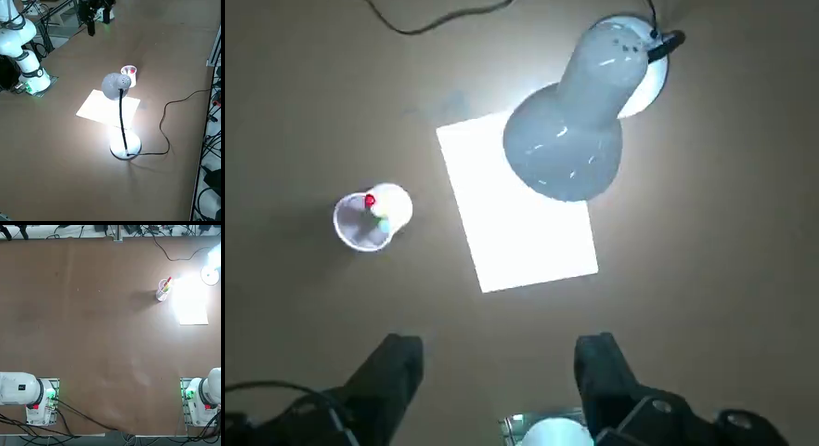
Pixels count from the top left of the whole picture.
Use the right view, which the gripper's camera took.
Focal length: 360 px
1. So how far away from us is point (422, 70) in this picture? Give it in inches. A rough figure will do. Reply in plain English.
Measured from the camera, point (422, 70) is 21 inches away.
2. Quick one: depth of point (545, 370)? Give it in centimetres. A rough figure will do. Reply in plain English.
The camera is separated from point (545, 370) by 70 centimetres.
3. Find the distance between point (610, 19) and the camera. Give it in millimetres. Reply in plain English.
In camera coordinates, point (610, 19) has a depth of 515 millimetres.
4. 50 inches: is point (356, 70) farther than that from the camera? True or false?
False
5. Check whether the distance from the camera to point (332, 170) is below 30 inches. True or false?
True
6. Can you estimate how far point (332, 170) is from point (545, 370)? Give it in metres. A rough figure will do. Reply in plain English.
As the crow flies, point (545, 370) to point (332, 170) is 0.53 metres.
